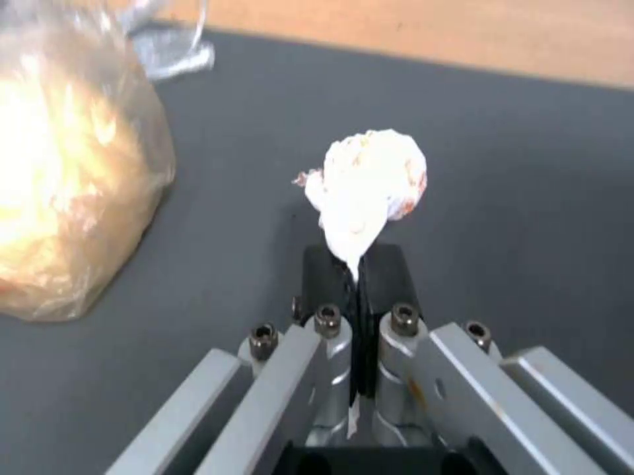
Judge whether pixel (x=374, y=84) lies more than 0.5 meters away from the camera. nope
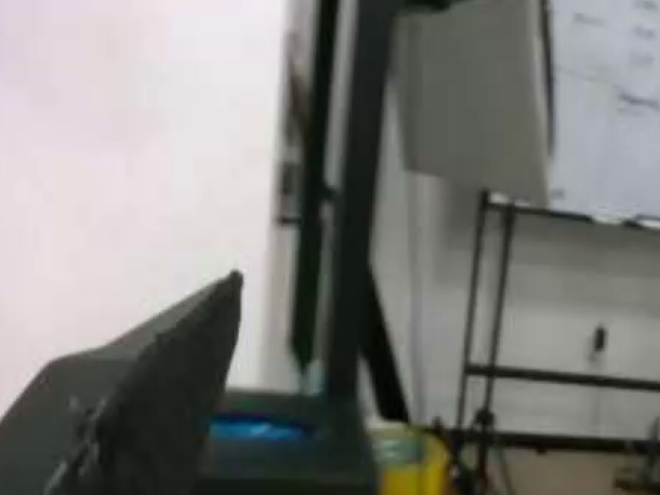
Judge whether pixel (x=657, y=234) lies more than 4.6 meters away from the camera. nope
